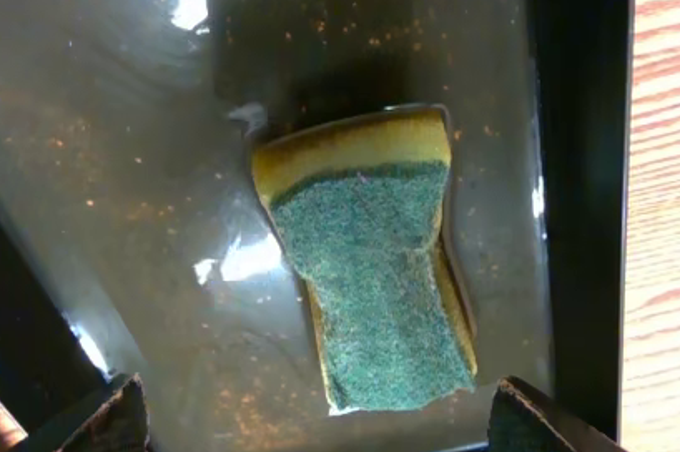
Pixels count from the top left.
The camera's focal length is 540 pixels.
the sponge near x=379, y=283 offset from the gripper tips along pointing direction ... 63 millimeters
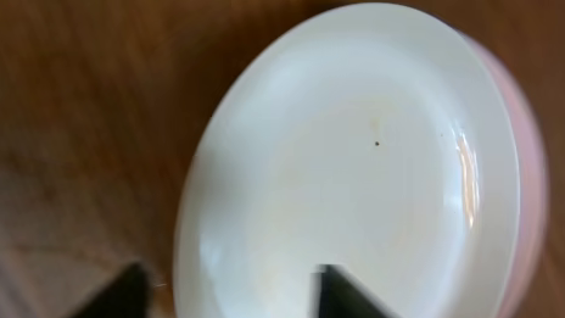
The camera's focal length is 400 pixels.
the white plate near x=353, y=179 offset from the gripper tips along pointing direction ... 98 millimeters
